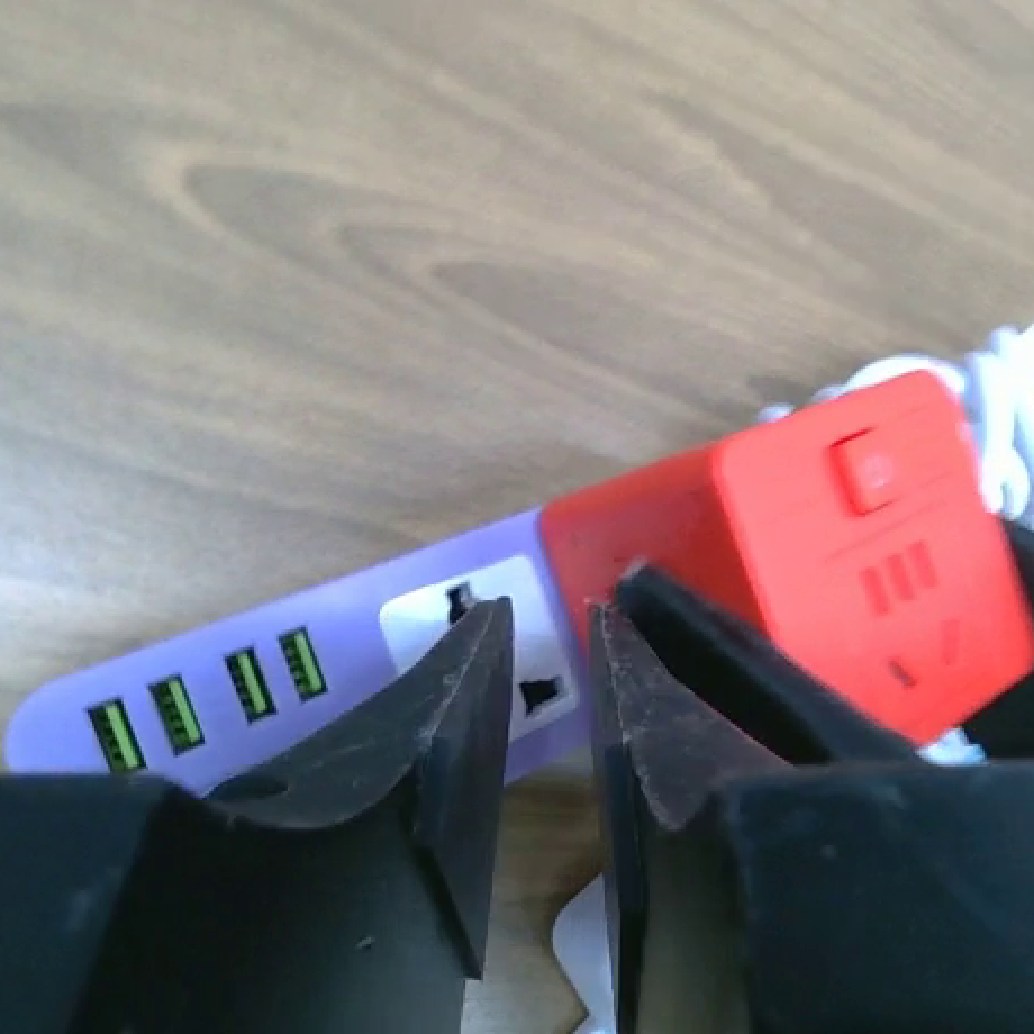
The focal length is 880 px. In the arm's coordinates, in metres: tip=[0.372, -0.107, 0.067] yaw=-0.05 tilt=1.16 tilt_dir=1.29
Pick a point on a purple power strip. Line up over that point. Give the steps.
Purple power strip: pixel (410, 590)
Going straight down, the gripper lands at: (440, 644)
Error right in the image ≈ -0.018 m
Error up in the image ≈ 0.007 m
Image right, in the arm's axes = (cos(yaw), sin(yaw)) = (cos(-0.05), sin(-0.05)) = (0.999, -0.050)
Image up, in the arm's axes = (-sin(yaw), cos(yaw)) = (0.050, 0.999)
Move = error right * image right + error up * image up = -0.018 * (0.999, -0.050) + 0.007 * (0.050, 0.999) = (-0.018, 0.008) m
Goal = tip + move = (0.372, -0.107) + (-0.018, 0.008) = (0.354, -0.099) m
Distance to move = sqrt((-0.018)^2 + 0.008^2) = 0.01970 m
Lined up to begin with (within 0.02 m)? 0.01970 < 0.02, so yes
